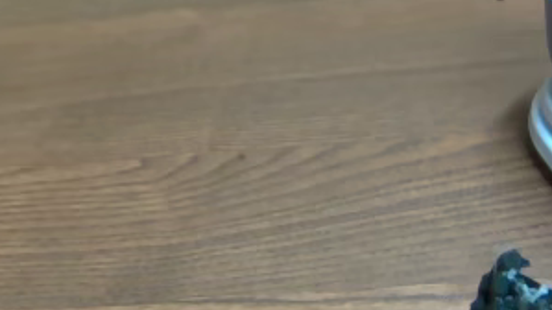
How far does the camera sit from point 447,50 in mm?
489

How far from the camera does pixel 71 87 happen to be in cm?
47.8

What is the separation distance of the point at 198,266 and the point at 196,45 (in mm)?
259

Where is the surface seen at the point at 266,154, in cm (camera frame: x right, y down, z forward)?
(-0.7, -0.1, 39.4)

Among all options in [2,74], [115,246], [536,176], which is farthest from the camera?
[2,74]

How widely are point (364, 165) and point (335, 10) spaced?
231mm

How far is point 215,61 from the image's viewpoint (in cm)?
49.8

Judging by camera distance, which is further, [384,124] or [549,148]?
[384,124]

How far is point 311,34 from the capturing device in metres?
0.529

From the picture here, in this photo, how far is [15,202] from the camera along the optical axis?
1.206 ft

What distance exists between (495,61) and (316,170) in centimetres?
18.7

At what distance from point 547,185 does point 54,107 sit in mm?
342

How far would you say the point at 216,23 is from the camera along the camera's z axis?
0.559m

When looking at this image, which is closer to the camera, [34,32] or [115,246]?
[115,246]

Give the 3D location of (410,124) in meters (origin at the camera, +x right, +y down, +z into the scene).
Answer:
(0.088, -0.022, 0.413)

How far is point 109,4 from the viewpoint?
584 millimetres

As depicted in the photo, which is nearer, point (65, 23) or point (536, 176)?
point (536, 176)

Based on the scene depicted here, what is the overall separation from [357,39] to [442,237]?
0.764 ft

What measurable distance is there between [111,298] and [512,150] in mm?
252

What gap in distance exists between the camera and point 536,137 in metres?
0.366

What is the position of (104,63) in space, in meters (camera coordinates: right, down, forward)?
(-0.151, -0.080, 0.507)

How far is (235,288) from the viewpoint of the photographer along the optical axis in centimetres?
30.9

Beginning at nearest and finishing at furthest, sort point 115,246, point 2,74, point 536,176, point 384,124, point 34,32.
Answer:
point 115,246
point 536,176
point 384,124
point 2,74
point 34,32
